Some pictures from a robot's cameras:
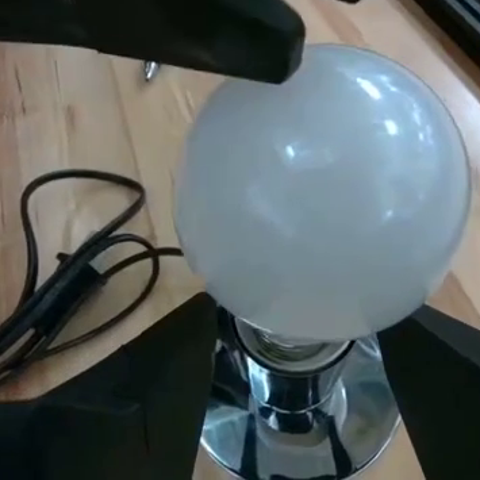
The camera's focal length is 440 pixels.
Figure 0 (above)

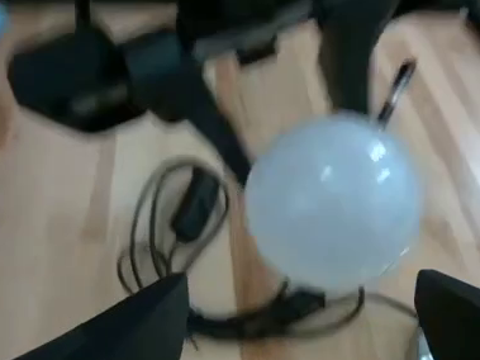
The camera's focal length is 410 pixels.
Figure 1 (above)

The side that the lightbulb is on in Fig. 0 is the right.
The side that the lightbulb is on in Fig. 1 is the right.
